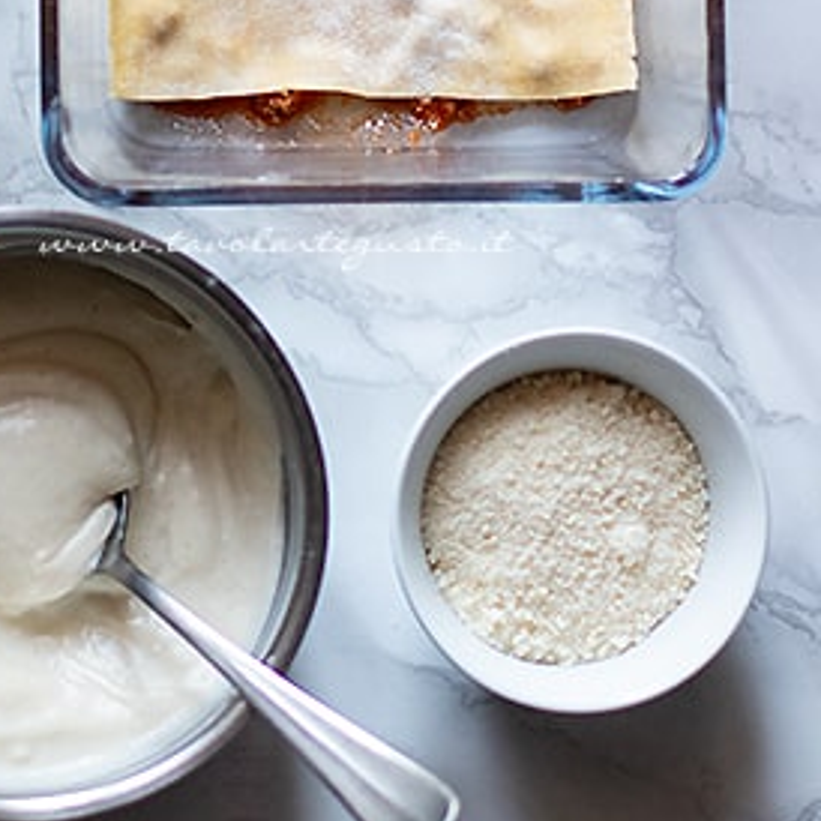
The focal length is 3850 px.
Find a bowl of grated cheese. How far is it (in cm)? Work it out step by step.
Pixel: (579, 519)
Edges: (579, 711), (582, 328)
Span in the image = √((582 − 579)² + (711 − 328)²) = 383 px
True span ≈ 12.0 cm
Distance = focal length × true span ÷ span in the image = 3850 × 12.0 ÷ 383 = 120.6 cm
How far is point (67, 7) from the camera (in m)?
1.20
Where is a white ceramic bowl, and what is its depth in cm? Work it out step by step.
Pixel: (720, 546)
Edges: (582, 711), (618, 334)
Span in the image = √((618 − 582)² + (711 − 334)²) = 379 px
True span ≈ 11.8 cm
Distance = focal length × true span ÷ span in the image = 3850 × 11.8 ÷ 379 = 119.9 cm
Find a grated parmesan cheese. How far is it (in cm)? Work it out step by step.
Pixel: (564, 516)
Edges: (510, 651), (618, 382)
Span in the image = √((618 − 510)² + (651 − 382)²) = 290 px
True span ≈ 9.1 cm
Distance = focal length × true span ÷ span in the image = 3850 × 9.1 ÷ 290 = 120.8 cm
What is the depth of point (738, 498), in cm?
119.4
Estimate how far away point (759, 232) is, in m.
1.24
